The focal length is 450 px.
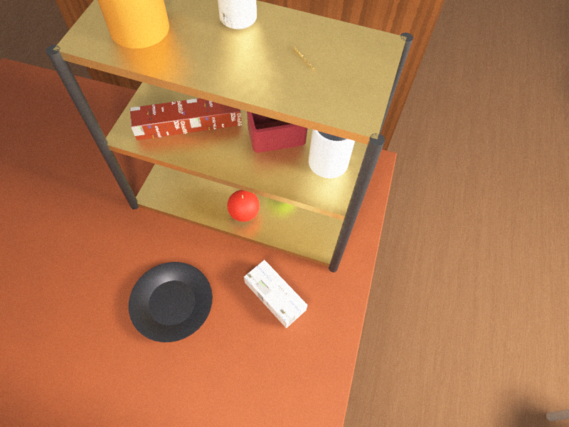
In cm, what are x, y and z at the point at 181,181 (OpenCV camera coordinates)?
(-23.1, -7.1, 101.0)

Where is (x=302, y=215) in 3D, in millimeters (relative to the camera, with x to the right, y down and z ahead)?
(39, 5, 978)

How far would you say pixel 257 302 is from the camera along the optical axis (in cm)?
90.0

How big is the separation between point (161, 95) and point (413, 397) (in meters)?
1.34

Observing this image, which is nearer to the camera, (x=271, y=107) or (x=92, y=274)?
(x=271, y=107)

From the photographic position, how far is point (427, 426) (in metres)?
1.56

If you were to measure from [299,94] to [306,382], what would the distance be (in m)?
0.52

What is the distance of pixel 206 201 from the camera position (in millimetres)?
987

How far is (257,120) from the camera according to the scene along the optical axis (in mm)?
817

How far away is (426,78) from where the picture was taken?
92.19 inches

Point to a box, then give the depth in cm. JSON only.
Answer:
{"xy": [181, 118], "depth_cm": 78.2}

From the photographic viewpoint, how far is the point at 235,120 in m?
0.81

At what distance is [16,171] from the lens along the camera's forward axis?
102.6cm

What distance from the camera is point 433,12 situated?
1.05 meters

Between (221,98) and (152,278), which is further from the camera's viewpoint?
(152,278)

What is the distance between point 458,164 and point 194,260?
5.090 feet

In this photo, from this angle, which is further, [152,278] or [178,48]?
[152,278]

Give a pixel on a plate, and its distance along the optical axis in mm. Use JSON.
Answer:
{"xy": [170, 302], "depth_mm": 890}

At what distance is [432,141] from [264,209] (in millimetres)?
1419
